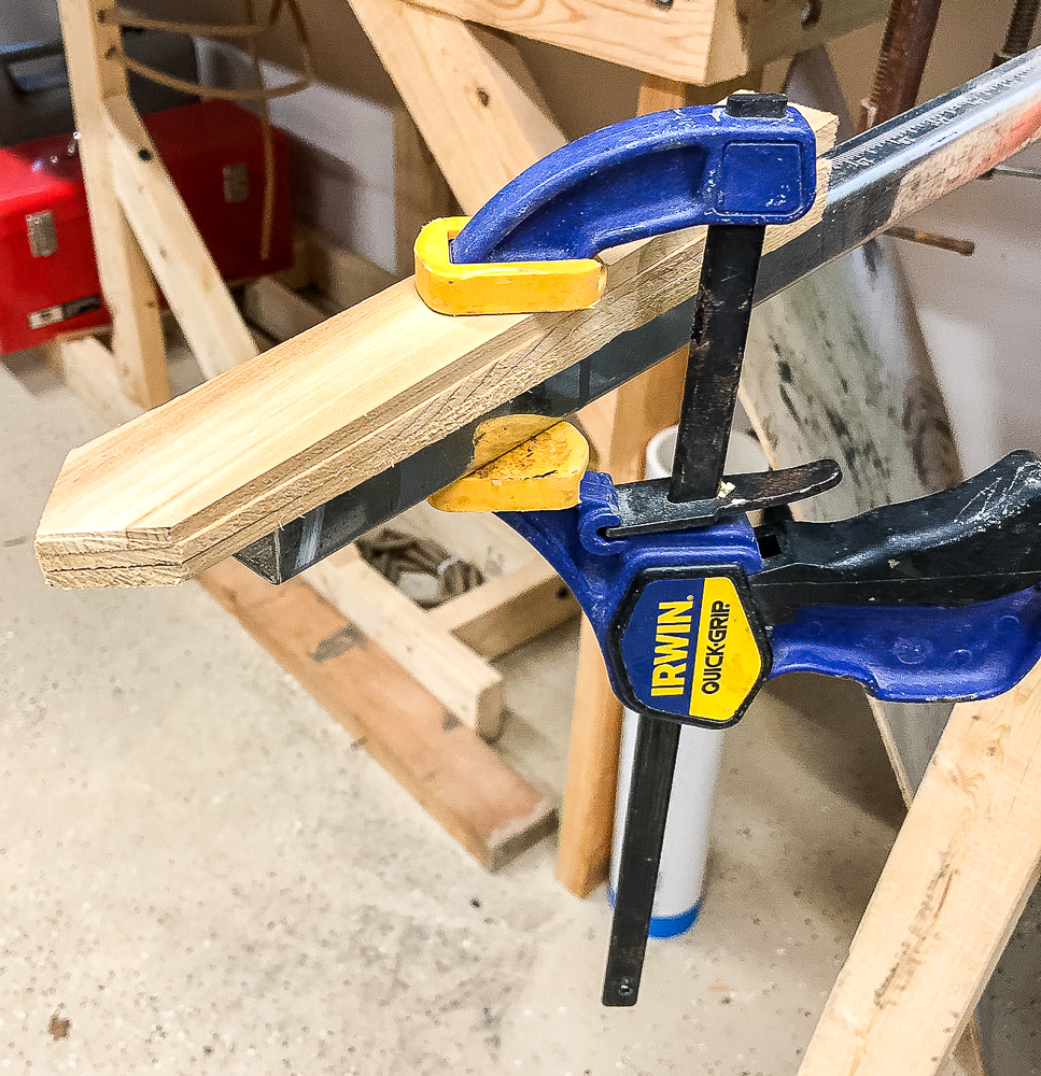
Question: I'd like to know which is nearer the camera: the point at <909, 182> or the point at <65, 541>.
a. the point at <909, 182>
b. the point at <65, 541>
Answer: b

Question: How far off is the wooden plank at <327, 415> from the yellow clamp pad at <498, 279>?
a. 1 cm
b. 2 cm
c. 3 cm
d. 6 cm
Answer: d

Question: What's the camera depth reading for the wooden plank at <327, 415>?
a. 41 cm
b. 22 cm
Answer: a

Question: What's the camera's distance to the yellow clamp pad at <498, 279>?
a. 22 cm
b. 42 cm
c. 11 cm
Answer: b

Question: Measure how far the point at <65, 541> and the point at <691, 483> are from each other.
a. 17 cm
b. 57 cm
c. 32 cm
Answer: a

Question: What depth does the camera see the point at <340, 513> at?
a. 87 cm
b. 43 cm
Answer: b

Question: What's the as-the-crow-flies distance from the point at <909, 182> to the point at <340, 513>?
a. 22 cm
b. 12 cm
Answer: a

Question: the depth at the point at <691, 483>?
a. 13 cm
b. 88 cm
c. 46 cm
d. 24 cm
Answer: c

